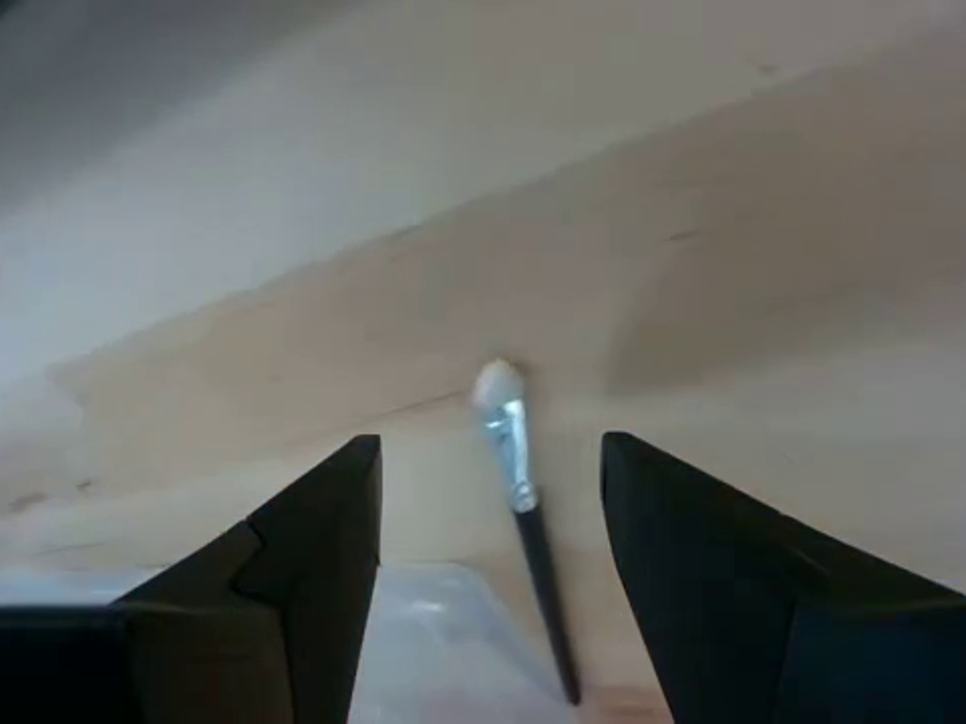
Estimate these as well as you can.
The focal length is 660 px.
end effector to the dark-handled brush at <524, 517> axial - 2.9 centimeters.
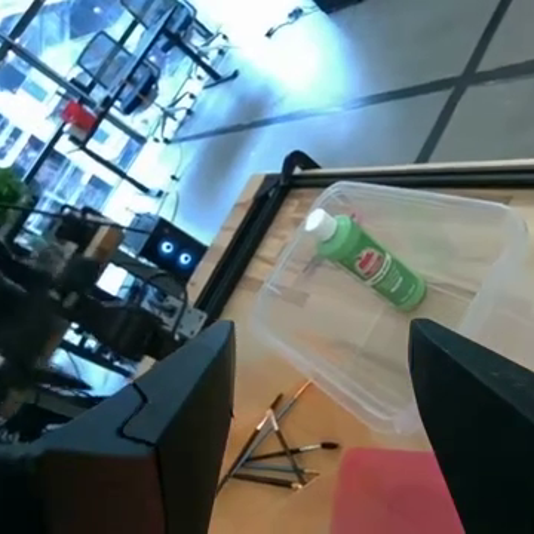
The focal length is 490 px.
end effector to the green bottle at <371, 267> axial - 38.3 centimeters.
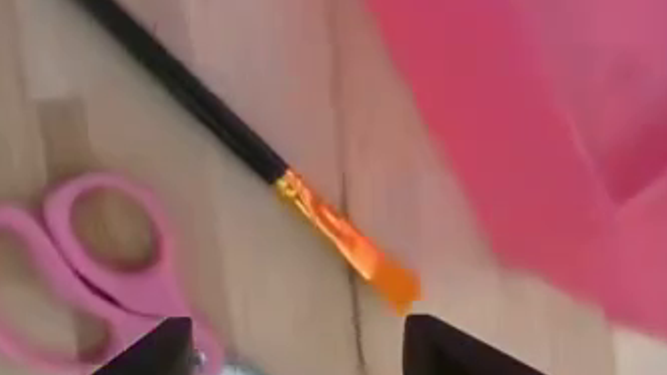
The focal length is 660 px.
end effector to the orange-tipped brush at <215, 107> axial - 8.6 centimeters.
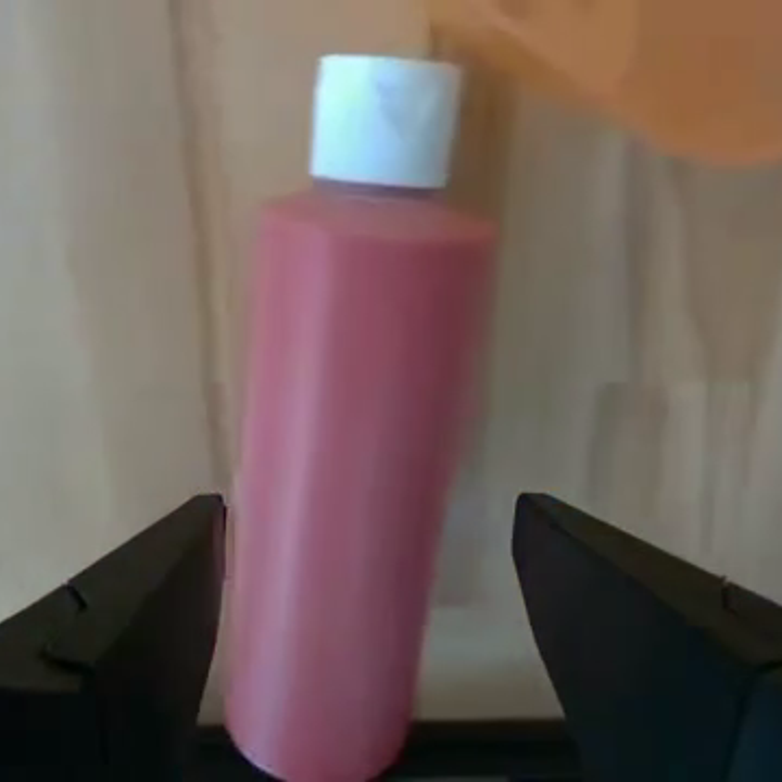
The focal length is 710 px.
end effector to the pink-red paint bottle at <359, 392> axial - 3.3 centimeters.
